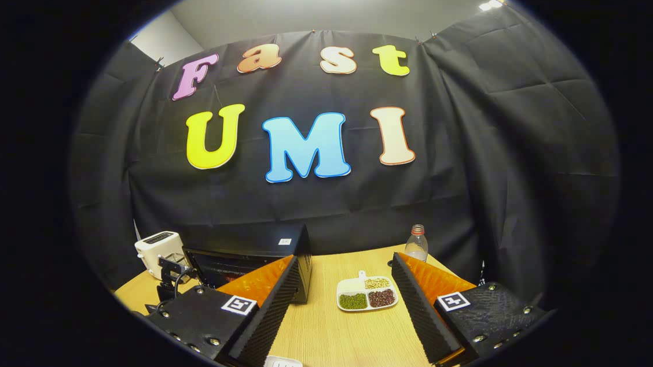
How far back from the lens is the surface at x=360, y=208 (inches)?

Approximately 28.3 in.

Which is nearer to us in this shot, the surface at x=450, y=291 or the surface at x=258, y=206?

The surface at x=450, y=291.

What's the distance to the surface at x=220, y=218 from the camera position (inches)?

Approximately 28.1 in.

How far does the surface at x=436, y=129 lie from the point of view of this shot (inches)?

Approximately 28.9 in.

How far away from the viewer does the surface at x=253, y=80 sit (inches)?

Approximately 27.8 in.

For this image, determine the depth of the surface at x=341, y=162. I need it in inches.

Approximately 28.4 in.

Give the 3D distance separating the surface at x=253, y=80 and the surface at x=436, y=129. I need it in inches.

Approximately 35.8 in.

